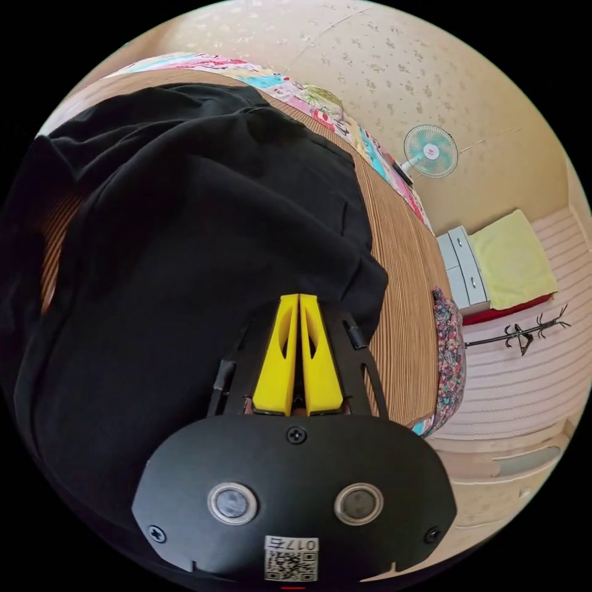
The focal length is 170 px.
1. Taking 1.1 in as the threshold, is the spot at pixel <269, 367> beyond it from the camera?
Yes
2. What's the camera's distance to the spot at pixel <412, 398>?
27.4 cm
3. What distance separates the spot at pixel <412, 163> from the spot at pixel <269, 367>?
141.9 cm
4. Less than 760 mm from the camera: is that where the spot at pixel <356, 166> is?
Yes
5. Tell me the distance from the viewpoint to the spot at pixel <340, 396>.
6.1 cm
